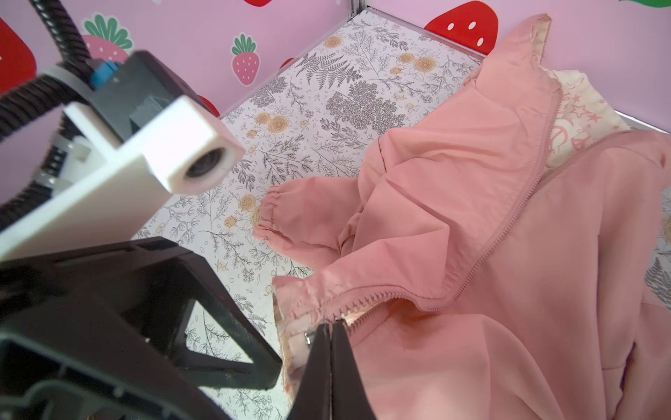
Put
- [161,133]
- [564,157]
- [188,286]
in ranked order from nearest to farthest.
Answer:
1. [161,133]
2. [188,286]
3. [564,157]

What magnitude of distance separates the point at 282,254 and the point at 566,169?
375 mm

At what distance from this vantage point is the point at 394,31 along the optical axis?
1.735ft

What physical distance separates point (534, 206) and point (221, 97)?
613 millimetres

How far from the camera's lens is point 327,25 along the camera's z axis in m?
0.617

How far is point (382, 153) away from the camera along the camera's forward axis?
343mm

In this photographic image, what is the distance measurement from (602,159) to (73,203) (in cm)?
42.5

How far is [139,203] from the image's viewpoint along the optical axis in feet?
0.348

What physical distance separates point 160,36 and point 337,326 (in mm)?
554

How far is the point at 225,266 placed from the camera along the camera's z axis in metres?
0.367

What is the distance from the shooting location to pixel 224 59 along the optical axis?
1.663 feet

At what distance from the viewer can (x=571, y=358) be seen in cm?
20.6

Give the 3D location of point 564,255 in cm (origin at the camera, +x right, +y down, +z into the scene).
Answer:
(23.7, 4.8, 23.9)

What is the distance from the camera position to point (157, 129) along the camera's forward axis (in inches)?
3.35

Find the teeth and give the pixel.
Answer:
(366, 301)

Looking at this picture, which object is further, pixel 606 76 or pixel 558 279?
pixel 606 76

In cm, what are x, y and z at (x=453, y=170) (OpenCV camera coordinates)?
(16.4, -4.3, 31.6)

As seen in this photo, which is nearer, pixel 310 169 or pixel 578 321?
pixel 578 321
